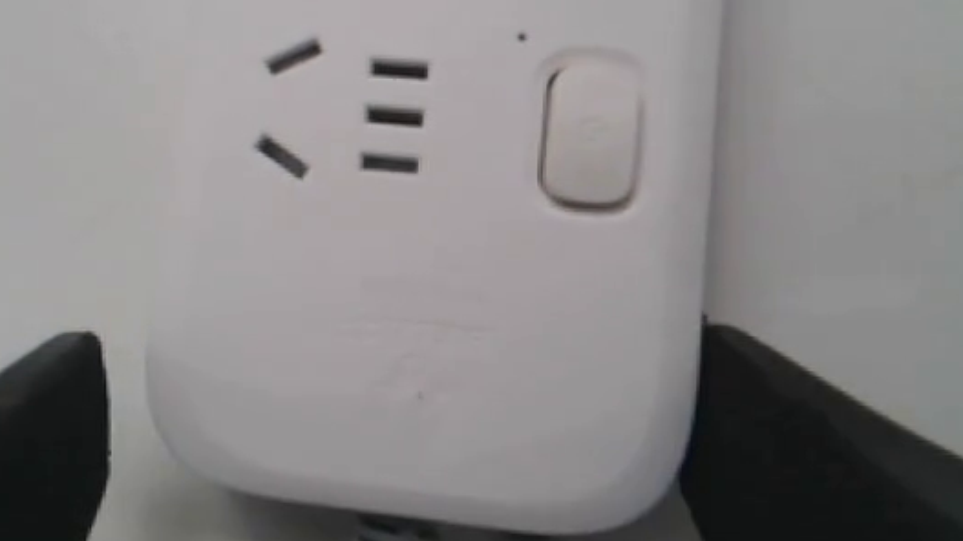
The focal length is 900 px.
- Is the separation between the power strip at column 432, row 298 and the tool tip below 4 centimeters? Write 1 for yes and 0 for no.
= 1
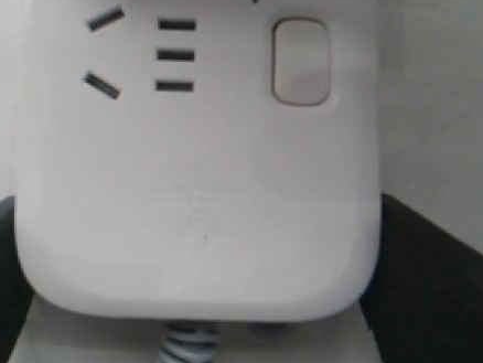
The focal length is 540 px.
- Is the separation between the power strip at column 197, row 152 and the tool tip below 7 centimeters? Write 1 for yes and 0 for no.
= 1
